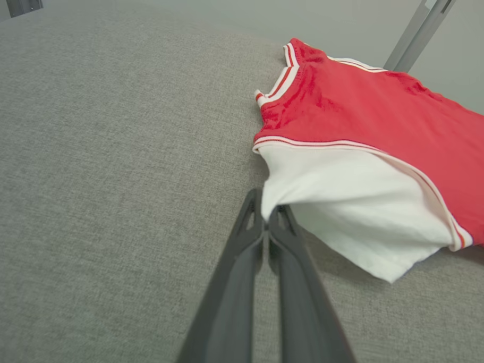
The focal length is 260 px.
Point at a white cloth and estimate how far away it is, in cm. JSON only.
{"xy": [362, 218], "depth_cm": 14.0}
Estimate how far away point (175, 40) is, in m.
0.297
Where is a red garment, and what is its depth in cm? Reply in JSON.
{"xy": [343, 104], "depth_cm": 25.1}
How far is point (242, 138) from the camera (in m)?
0.203
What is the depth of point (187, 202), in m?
0.157
